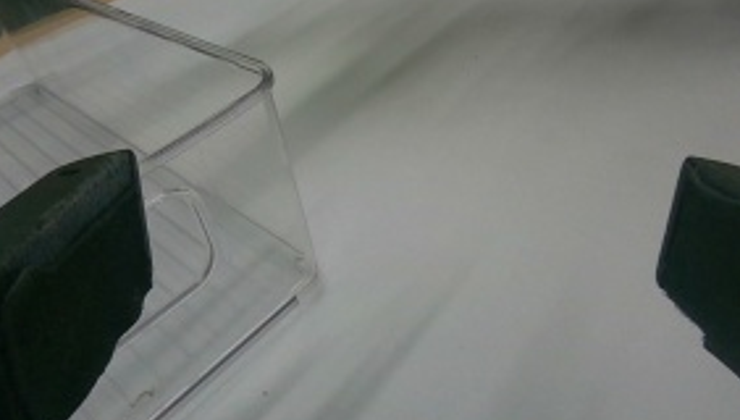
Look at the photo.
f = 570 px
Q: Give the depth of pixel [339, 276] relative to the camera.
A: around 7.7 inches
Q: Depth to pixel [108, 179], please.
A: around 3.4 inches
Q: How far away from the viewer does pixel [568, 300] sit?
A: around 7.0 inches
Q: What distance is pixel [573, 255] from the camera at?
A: around 7.5 inches
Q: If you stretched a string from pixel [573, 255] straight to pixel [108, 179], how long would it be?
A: around 5.9 inches
